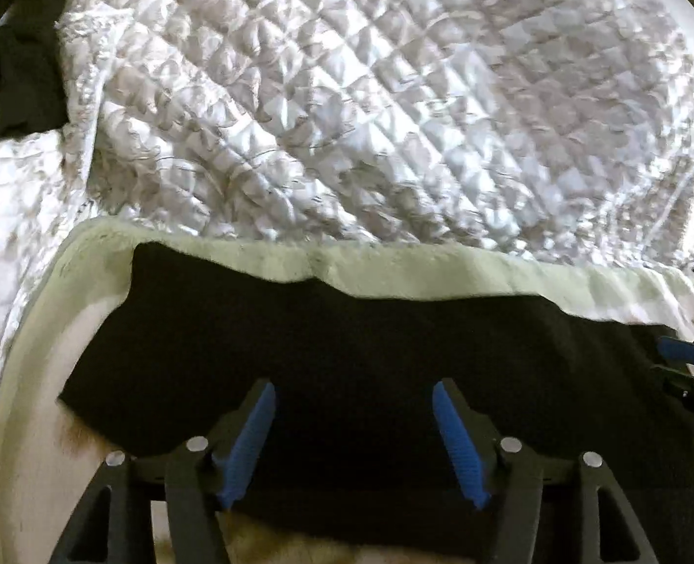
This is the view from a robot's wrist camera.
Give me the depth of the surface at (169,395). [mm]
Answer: 125 mm
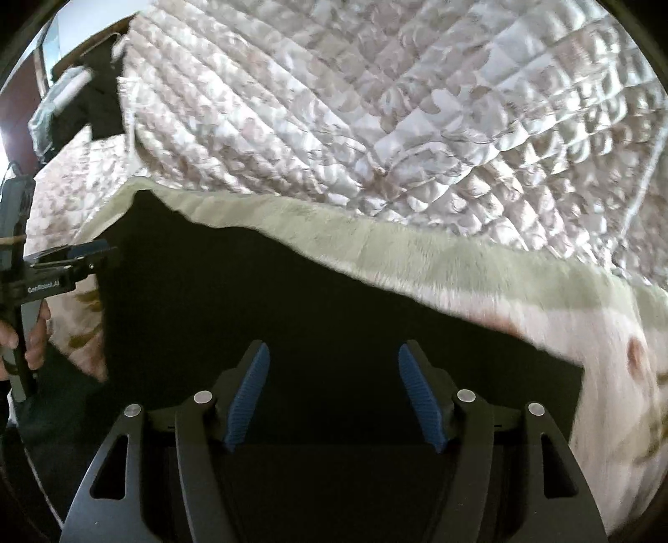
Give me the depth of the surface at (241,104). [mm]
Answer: 253 mm
